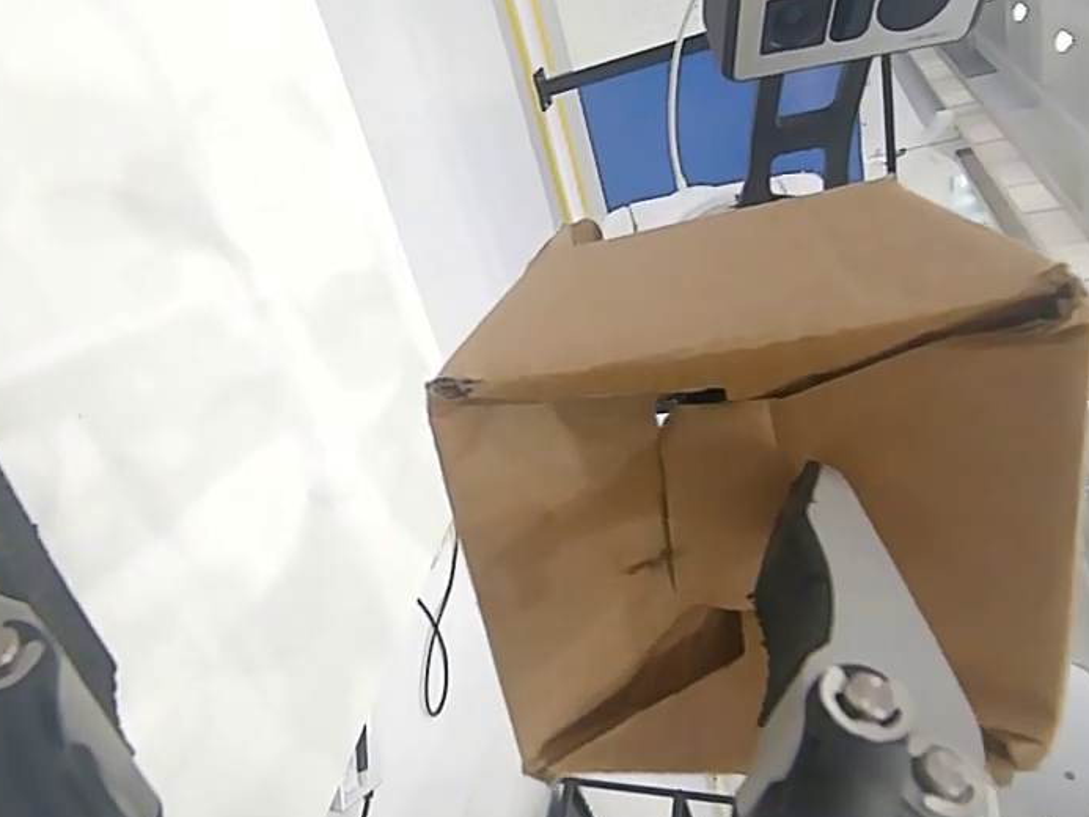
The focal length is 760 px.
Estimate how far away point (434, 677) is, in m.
1.817
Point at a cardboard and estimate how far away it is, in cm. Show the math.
Pixel: (861, 330)
Opposite edges: (445, 480), (1082, 477)
Span in pixels = sqrt((1082 - 445)^2 + (480 - 477)^2) = 637 px
Actual span: about 8.5 cm
Distance = focal length * actual span / span in pixels = 760 * 8.5 / 637 = 10.1 cm
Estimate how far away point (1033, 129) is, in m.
5.844
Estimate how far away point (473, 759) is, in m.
1.961
